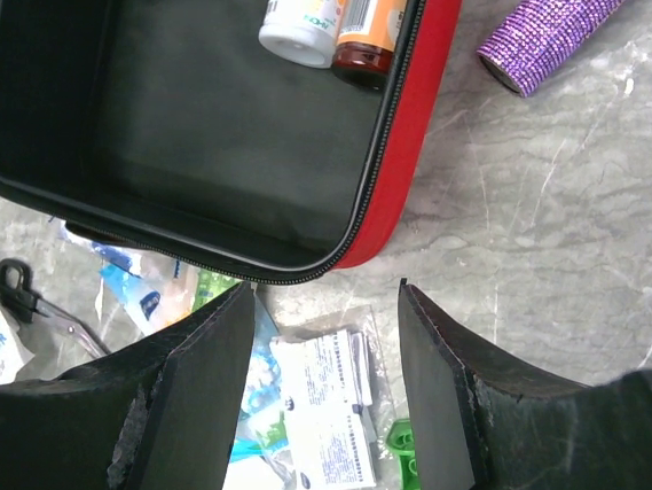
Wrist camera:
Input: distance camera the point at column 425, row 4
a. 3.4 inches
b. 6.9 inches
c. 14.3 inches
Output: b
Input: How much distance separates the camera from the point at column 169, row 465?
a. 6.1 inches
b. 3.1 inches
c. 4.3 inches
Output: b
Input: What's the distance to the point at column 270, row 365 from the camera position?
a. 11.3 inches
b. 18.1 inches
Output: a
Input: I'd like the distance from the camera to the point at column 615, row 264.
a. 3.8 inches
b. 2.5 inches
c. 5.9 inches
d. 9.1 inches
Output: d
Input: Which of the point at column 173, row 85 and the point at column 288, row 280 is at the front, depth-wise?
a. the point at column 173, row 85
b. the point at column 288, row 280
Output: b
